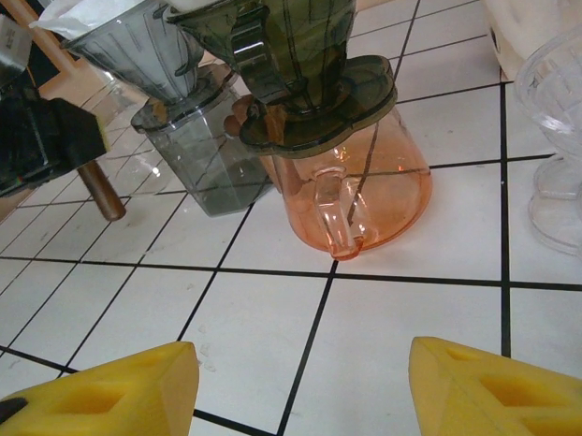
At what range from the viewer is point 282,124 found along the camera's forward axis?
209mm

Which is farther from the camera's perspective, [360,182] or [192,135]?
[192,135]

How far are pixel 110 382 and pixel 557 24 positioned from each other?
1.143ft

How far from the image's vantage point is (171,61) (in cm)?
25.3

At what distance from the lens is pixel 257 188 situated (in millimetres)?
327

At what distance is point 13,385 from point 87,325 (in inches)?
2.76

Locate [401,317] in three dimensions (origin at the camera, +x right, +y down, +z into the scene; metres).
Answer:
(0.061, 0.055, 0.201)

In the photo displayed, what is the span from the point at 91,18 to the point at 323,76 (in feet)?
0.48

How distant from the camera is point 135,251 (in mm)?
363

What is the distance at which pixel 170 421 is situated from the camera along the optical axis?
76 millimetres

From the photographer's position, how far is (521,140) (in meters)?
0.25

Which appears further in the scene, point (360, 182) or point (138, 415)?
point (360, 182)

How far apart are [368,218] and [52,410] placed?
0.18 metres

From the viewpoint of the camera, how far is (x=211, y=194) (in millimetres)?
321

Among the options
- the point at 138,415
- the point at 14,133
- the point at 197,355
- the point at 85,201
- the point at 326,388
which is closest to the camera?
the point at 138,415

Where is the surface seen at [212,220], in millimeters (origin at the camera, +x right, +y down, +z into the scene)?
(-73, 2, 345)

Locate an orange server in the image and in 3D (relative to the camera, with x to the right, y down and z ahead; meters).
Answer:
[359,201], at (0.039, -0.009, 0.209)

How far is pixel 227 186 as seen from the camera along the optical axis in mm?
312
